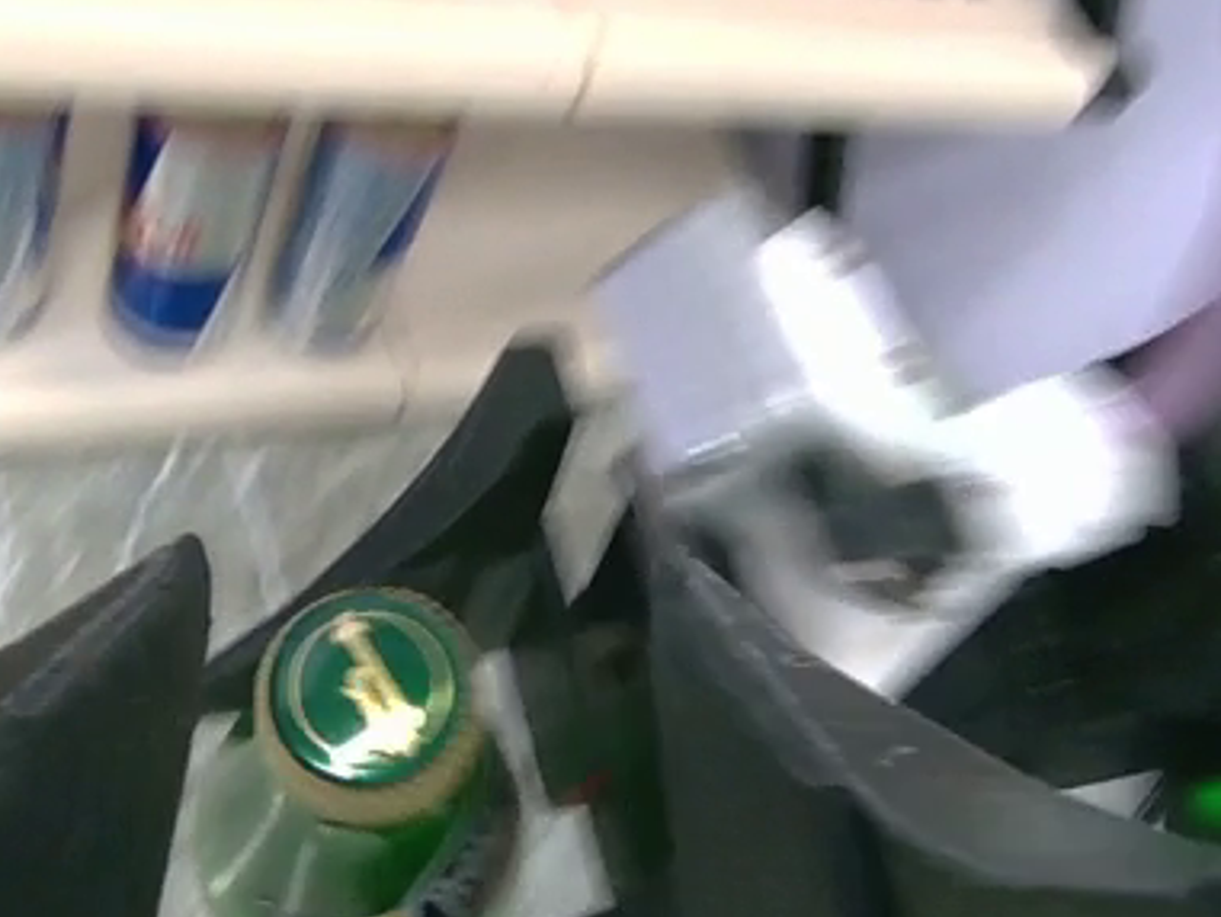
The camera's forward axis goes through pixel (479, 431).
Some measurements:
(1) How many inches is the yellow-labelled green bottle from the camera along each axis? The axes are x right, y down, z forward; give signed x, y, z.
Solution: [-0.7, 2.3, 7.6]
